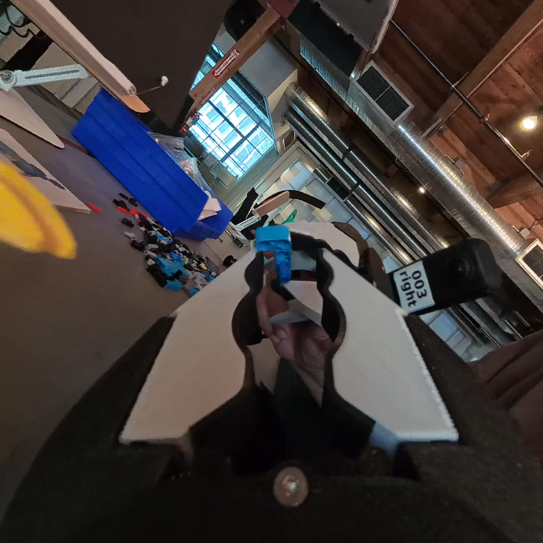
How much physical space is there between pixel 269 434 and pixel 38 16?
0.488 m

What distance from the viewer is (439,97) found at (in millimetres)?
3602

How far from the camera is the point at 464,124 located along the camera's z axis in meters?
3.626

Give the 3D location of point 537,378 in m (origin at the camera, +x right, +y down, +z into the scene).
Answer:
(0.291, 0.117, 0.316)

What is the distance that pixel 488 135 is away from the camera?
343.1 centimetres

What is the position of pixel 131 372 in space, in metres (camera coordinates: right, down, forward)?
(-0.033, 0.025, 0.078)

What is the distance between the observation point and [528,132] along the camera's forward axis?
3.016 metres

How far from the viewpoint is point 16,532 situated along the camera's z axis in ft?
0.169

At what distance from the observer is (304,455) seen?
280 millimetres

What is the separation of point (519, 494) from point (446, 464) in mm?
12

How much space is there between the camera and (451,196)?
11.751 feet

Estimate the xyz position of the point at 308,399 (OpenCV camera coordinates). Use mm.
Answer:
(51, 164, 393)

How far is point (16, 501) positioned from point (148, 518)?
0.030m

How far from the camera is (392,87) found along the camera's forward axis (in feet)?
11.117

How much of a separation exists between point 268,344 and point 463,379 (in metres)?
0.481

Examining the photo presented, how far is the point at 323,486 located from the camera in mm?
50
